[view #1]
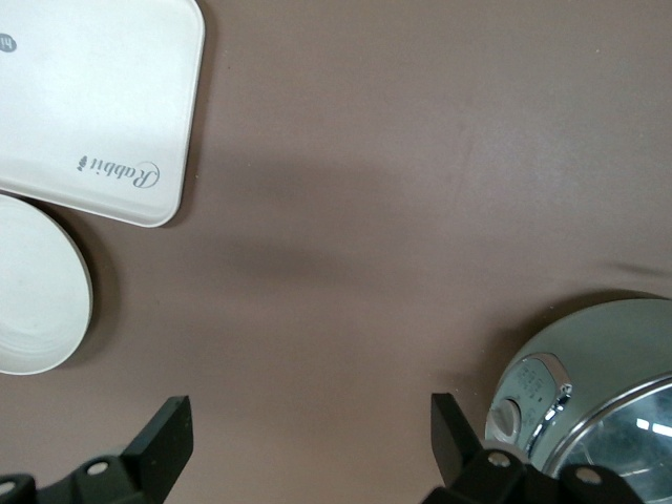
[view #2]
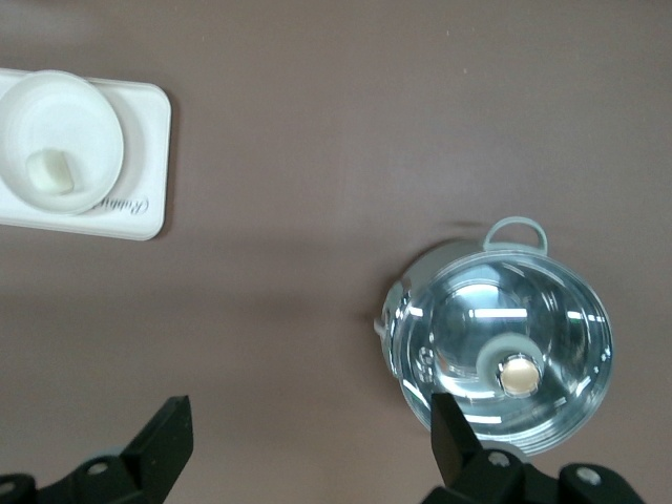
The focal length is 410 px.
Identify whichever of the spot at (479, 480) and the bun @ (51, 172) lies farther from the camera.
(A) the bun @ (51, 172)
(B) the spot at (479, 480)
A
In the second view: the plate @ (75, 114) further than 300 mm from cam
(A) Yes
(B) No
A
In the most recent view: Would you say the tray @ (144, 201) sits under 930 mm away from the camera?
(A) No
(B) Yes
B
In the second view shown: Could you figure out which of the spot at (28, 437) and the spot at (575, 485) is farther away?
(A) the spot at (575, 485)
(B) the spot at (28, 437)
B
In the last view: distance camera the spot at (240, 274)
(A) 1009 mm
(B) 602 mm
B
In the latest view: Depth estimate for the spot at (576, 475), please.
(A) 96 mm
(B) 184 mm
A
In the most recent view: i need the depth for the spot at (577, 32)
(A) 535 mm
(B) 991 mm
A
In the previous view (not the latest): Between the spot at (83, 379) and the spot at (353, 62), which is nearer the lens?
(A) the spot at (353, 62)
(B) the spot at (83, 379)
A
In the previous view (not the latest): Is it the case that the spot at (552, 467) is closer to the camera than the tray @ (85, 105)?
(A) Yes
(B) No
A
